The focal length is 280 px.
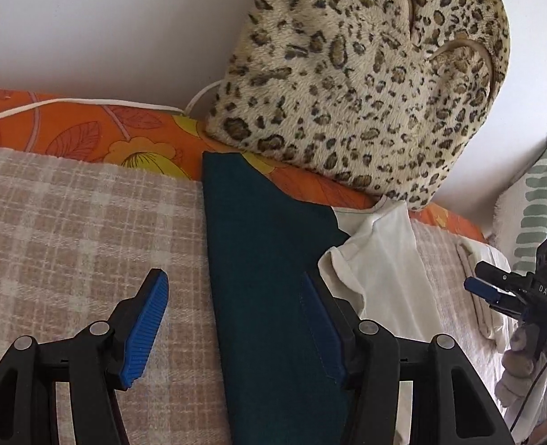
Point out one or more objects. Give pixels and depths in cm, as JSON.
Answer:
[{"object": "cushion", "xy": [365, 61], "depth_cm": 23.0}, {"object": "folded garment", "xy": [266, 264], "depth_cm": 19.4}]

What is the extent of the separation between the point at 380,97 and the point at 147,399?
0.330m

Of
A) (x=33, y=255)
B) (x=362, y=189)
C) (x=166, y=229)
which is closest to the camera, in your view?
(x=33, y=255)

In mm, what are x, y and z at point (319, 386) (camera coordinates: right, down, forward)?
(36, 115, 167)

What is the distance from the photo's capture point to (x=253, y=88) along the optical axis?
0.741 feet

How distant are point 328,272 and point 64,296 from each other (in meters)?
0.186

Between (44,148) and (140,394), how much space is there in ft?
0.633

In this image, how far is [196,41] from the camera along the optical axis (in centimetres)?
23.2

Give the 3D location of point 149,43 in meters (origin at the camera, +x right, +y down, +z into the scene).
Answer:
(-0.126, -0.188, 0.223)

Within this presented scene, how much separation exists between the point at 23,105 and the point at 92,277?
0.188 m

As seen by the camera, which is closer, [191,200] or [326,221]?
[191,200]

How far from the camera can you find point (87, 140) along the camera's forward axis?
7.13 inches

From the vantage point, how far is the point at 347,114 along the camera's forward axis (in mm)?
266

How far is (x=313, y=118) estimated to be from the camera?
0.260 meters

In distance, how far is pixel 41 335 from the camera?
10.1 centimetres

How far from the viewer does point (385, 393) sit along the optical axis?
5.3 cm

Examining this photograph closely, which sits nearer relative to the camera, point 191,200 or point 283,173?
point 191,200

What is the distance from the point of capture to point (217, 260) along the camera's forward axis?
17.7 centimetres
